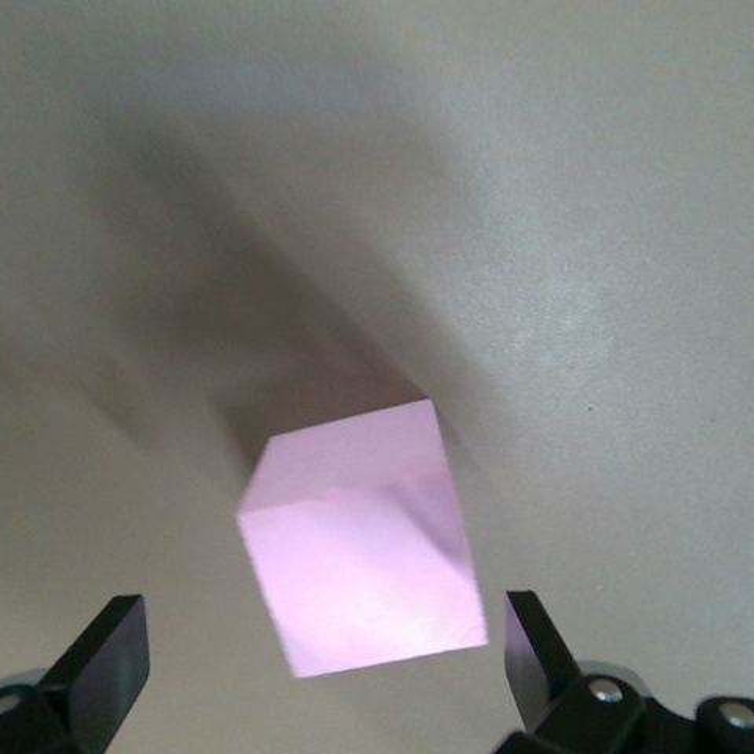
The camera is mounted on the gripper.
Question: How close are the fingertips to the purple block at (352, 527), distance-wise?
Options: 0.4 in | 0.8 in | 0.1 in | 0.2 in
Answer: 0.8 in

